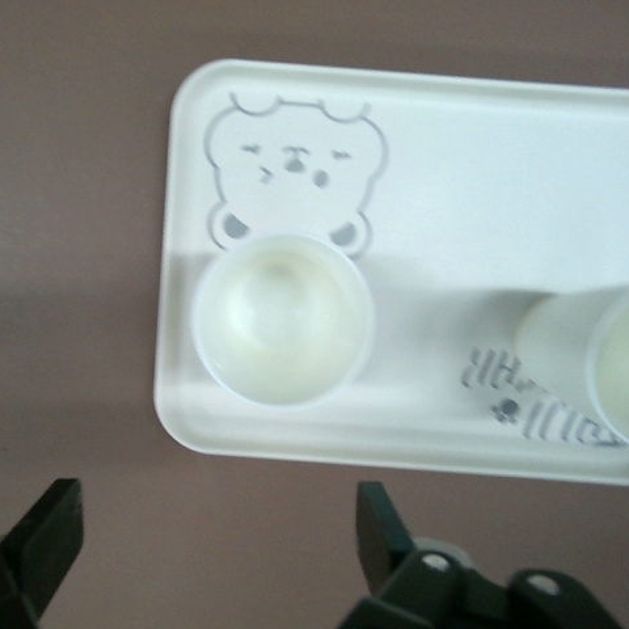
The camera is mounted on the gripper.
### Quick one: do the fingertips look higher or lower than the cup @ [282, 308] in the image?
Lower.

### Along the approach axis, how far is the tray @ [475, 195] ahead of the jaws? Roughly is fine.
Approx. 5 in.

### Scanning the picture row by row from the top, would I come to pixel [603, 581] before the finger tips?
No.

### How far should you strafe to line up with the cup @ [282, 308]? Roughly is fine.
Right: 1 in.

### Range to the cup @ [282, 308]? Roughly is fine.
Approx. 12 in.

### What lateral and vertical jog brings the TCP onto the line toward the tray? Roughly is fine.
Right: 5 in and up: 5 in.

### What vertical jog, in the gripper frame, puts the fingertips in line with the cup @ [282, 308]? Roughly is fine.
Up: 2 in.

